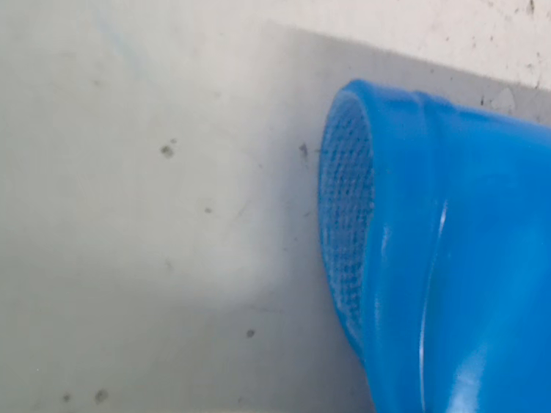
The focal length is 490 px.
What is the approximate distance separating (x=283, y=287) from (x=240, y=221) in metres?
0.015

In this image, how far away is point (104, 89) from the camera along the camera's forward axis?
0.258 feet

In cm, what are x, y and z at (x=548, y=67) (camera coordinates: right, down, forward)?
(7.4, -3.5, 11.9)

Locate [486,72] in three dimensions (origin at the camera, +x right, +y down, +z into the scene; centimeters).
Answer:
(5.1, -3.0, 11.0)

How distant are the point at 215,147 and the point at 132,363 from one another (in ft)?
0.111

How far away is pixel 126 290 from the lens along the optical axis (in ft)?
0.273

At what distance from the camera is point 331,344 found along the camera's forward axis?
101mm

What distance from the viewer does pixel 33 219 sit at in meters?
0.077

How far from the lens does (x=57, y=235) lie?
79 mm

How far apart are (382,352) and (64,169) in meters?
0.054

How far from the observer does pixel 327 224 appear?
0.302 feet

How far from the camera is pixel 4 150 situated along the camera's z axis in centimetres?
7.5

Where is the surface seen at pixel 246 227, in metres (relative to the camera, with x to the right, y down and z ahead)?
(-0.004, 0.003, 0.090)

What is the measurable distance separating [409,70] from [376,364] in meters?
0.056

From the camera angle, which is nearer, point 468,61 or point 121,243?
point 121,243

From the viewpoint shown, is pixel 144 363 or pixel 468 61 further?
pixel 468 61

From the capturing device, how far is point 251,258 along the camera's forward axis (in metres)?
0.091

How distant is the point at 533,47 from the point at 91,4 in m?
0.102

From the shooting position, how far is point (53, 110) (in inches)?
3.01
